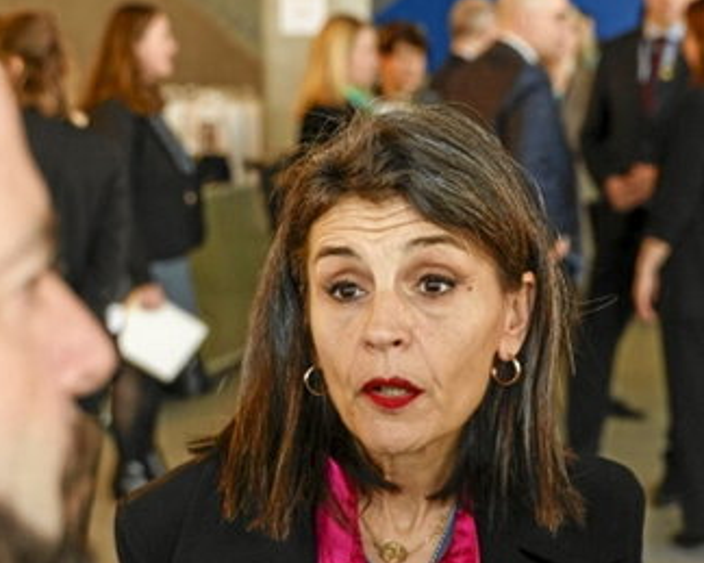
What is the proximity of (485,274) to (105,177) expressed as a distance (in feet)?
10.1

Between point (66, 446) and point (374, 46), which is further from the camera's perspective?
point (374, 46)

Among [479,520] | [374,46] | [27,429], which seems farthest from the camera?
[374,46]

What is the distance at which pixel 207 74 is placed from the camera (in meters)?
10.00

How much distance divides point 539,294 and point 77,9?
26.6 feet

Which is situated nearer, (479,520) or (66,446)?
(66,446)

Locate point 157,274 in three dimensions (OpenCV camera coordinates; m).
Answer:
(-0.70, -0.02, 6.05)

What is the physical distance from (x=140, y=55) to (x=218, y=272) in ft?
6.24

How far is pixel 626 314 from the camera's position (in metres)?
6.21

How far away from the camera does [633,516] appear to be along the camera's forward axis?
5.85 ft

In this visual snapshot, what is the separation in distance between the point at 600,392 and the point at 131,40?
1.98 m

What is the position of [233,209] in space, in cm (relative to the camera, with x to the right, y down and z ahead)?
(-54, -32, 770)

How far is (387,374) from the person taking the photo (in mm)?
1750

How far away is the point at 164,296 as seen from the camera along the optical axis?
5.80m

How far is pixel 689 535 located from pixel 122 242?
78.5 inches

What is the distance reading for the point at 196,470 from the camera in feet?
5.75

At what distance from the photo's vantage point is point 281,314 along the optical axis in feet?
6.12

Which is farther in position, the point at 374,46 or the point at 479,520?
the point at 374,46

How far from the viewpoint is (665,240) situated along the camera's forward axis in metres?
5.16

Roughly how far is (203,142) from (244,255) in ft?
2.77

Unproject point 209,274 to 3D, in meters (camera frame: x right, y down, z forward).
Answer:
(-0.63, -0.03, 7.48)

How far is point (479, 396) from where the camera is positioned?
1.84 metres

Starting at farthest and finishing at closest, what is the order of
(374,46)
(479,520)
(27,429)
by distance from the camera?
(374,46), (479,520), (27,429)
